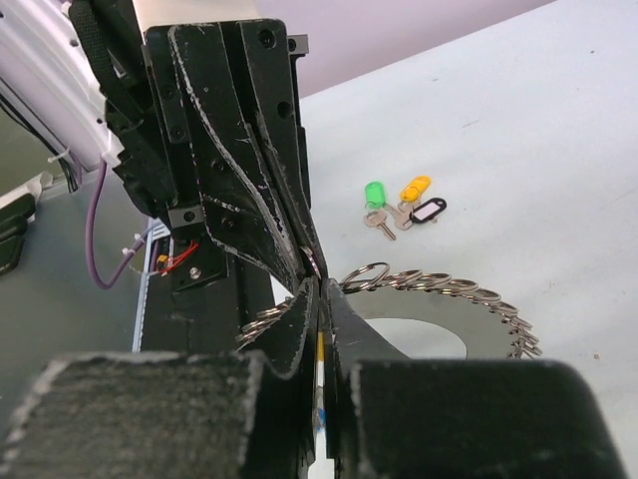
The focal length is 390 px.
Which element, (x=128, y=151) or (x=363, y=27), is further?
(x=363, y=27)

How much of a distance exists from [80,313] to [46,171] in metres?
0.38

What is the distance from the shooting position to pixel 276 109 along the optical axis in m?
0.17

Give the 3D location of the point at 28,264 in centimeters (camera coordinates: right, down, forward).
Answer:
(-46.5, 3.6, 60.7)

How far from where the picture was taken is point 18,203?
2.314 ft

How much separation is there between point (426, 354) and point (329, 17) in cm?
58.9

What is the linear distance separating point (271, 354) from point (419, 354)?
292mm

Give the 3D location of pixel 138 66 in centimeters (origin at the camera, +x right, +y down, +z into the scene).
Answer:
(-11.2, -10.6, 23.2)

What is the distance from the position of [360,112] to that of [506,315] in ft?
1.70

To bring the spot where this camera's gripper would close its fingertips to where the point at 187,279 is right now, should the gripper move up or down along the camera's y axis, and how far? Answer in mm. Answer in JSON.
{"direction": "down", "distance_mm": 29}

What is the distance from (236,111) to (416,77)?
557 mm

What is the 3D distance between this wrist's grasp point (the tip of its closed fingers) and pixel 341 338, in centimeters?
6.2

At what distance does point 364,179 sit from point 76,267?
0.43 m

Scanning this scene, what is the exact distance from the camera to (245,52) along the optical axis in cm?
16.9

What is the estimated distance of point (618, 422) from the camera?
0.27 m

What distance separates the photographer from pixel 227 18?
0.580 ft

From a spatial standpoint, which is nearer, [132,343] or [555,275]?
[555,275]

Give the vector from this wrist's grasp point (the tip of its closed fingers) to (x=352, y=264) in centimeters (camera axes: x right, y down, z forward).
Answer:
(3.3, 0.8, 27.9)

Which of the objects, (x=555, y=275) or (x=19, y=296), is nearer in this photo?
(x=555, y=275)

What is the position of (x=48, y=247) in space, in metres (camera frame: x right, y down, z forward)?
(-0.443, 0.010, 0.621)

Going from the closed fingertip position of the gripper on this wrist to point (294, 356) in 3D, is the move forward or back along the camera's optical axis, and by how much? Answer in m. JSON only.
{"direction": "back", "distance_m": 0.073}

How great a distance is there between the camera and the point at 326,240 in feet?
1.51

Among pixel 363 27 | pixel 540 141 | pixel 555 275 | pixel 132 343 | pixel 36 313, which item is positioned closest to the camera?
pixel 555 275

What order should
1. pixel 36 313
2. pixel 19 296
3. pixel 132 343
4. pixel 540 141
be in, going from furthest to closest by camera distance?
pixel 19 296, pixel 36 313, pixel 540 141, pixel 132 343

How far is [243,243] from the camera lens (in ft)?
0.61

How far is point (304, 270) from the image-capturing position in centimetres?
14.8

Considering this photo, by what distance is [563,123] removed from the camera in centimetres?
47.8
